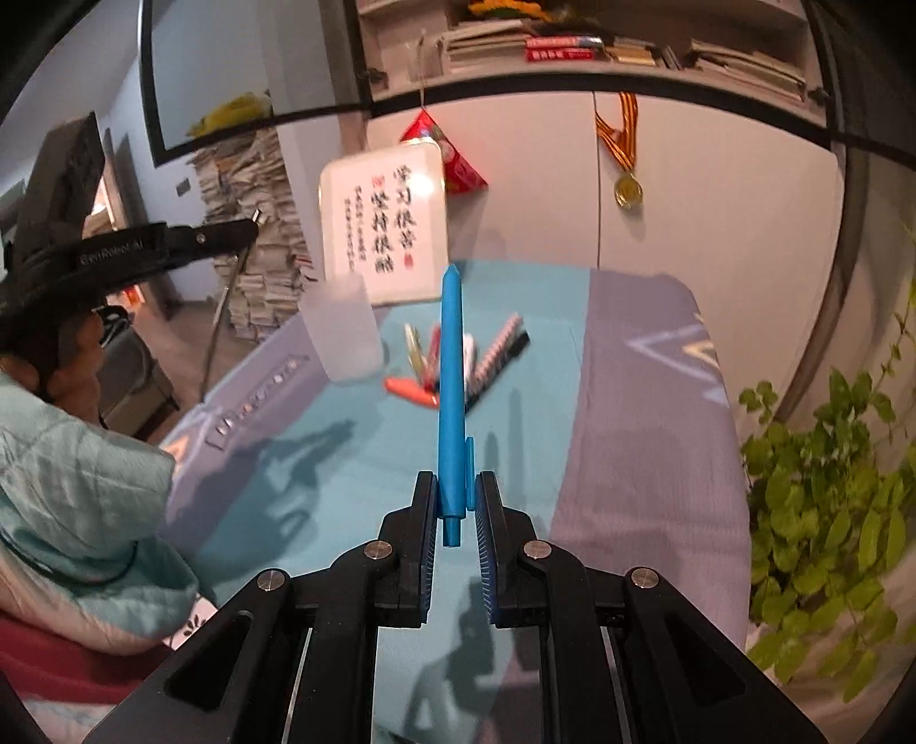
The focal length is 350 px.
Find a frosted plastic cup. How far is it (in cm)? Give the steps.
Position in the image: (342, 327)
Edges: (310, 339), (375, 319)
Size in the image = √((375 − 310)² + (339 − 319)²) = 68 px
Real size ≈ 6.8 cm
Distance = focal length × real size / size in the image = 350 × 6.8 / 68 = 35.0 cm
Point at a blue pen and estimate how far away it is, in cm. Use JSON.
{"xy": [451, 367], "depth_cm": 14.6}
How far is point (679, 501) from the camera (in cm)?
20.5
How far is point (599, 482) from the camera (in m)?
0.233
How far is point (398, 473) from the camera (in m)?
0.264
